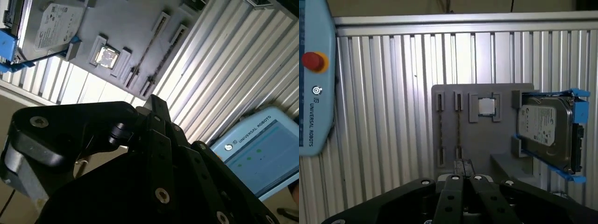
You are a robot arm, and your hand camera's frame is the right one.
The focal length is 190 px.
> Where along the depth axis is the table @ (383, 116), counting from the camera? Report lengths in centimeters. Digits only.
37.0
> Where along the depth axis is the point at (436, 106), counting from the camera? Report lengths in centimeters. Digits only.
34.4
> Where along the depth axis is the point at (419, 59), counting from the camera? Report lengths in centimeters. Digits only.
36.3
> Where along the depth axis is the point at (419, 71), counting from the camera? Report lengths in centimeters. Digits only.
36.5
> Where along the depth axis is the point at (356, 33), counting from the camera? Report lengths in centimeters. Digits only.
35.1
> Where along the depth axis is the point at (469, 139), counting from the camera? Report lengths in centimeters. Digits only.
37.5
